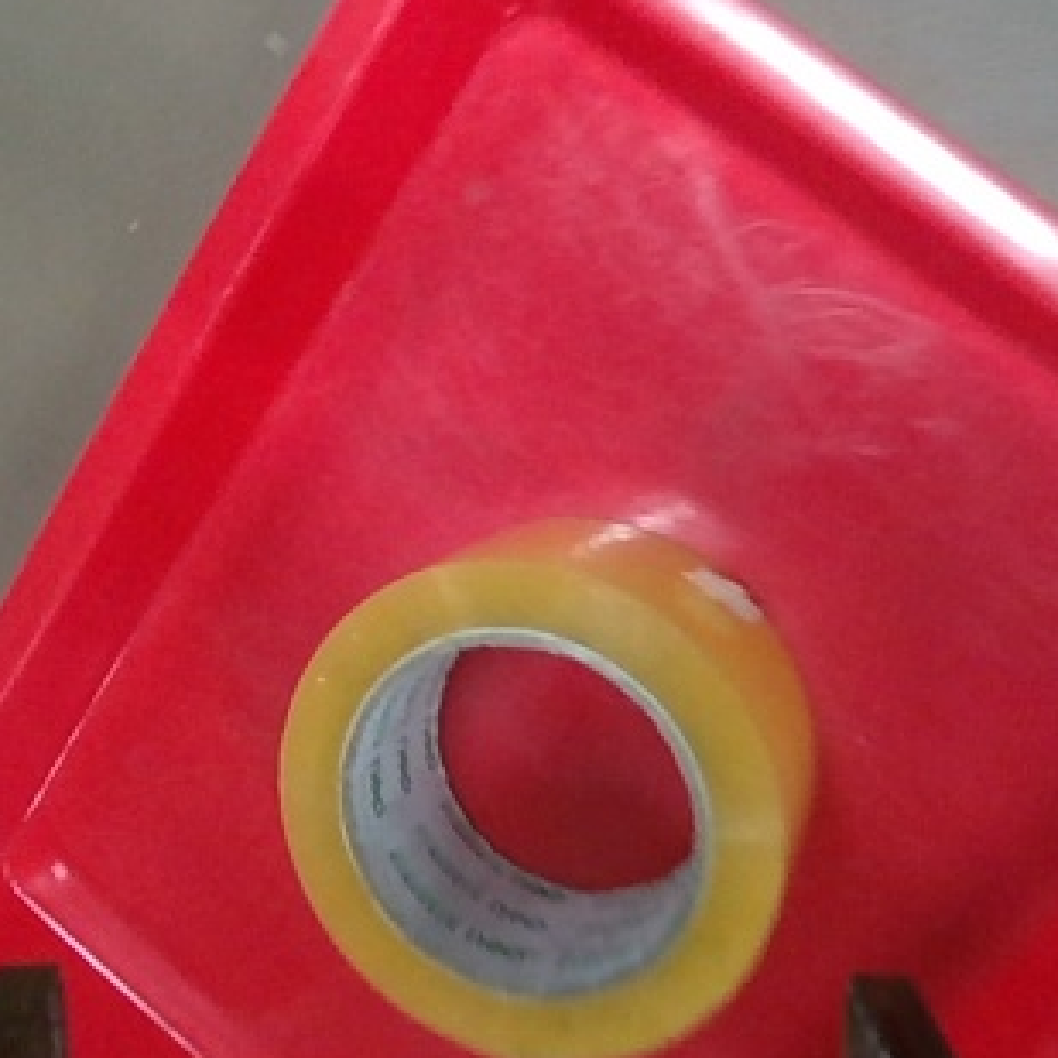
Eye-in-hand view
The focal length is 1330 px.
- the tape at x=552, y=977 width, estimated: 11.9cm
- the tape at x=552, y=977 distance to camera: 29.0cm
